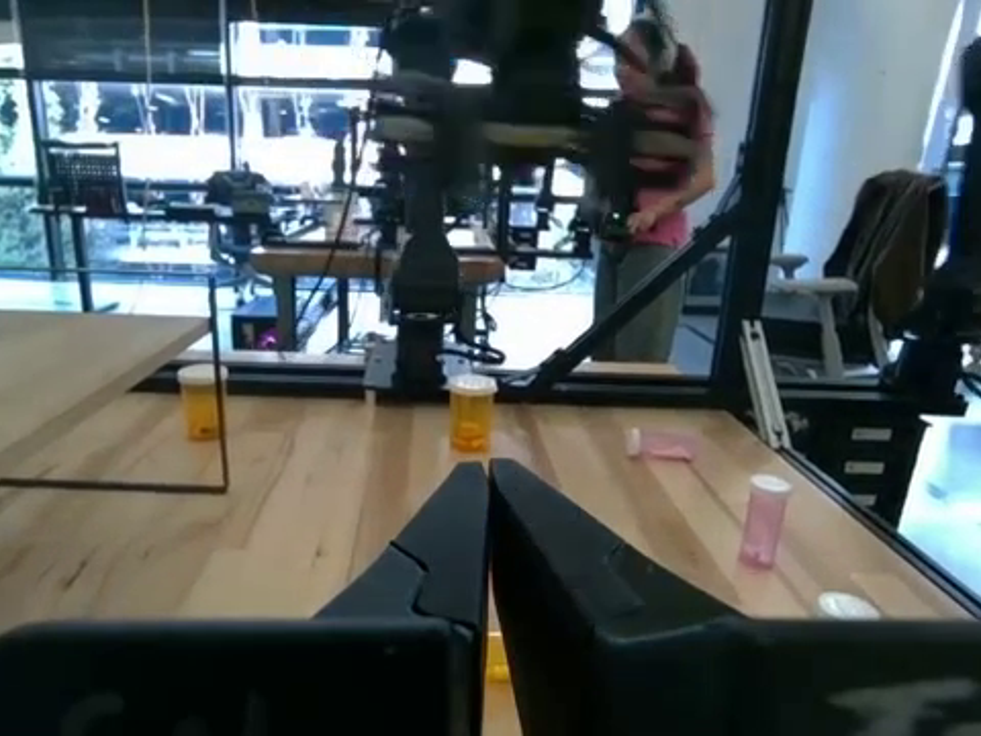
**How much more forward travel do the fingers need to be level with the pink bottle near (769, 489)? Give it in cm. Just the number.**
29.7

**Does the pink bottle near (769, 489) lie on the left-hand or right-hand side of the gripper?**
right

